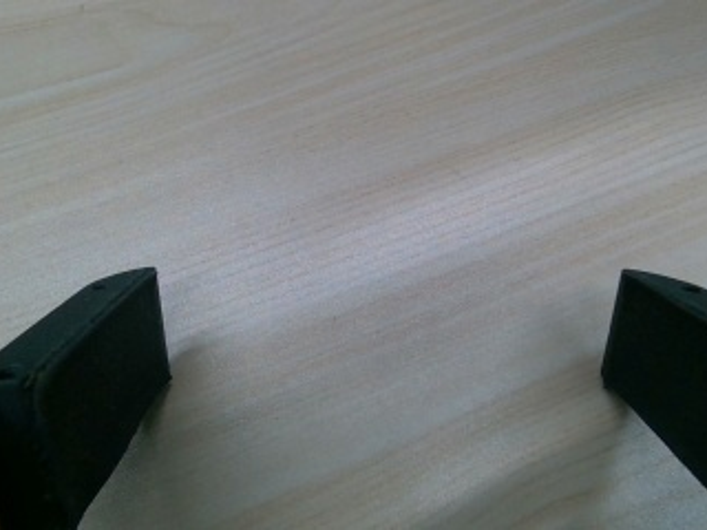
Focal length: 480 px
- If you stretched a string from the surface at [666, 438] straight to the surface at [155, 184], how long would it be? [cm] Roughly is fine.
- ~12 cm
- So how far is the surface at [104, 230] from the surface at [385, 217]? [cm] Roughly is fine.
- ~7 cm
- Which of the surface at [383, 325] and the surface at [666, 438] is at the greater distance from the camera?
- the surface at [383, 325]
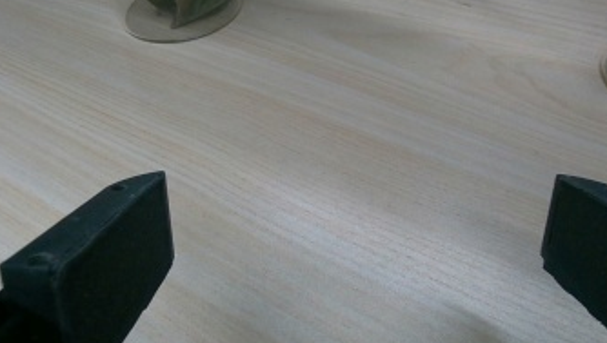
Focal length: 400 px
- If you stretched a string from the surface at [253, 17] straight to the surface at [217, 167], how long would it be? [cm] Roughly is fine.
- ~10 cm
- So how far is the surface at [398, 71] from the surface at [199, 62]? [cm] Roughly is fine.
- ~9 cm
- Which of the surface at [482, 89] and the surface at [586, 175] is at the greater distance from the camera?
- the surface at [482, 89]
